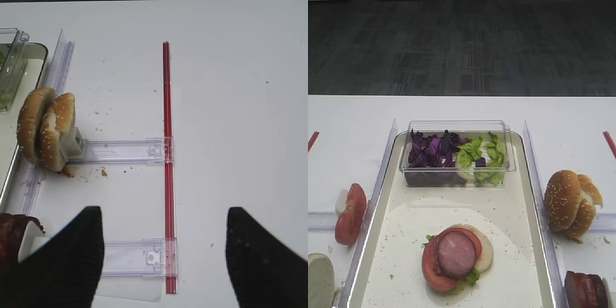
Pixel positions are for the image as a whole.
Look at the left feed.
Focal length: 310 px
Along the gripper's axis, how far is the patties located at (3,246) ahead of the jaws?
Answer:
0.124 meters
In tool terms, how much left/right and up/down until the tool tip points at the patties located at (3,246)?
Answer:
Left: 0.140 meters, then down: 0.109 meters
